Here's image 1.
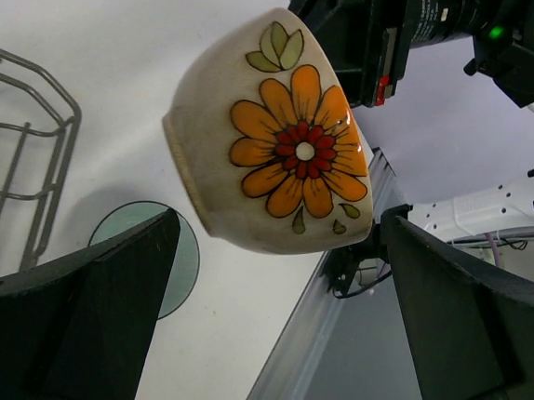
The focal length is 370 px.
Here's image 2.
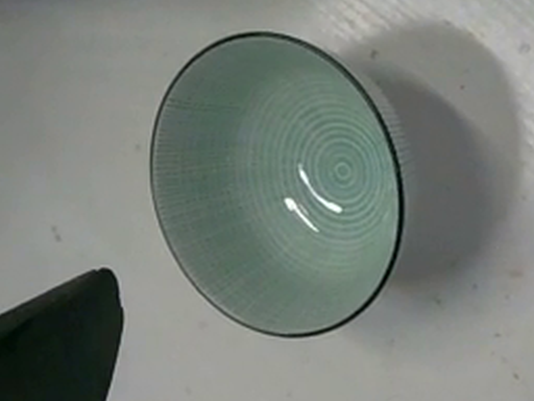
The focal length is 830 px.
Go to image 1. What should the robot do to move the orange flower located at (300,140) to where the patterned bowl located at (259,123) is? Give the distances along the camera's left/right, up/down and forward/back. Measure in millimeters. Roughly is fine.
Left: 14 mm / up: 6 mm / back: 1 mm

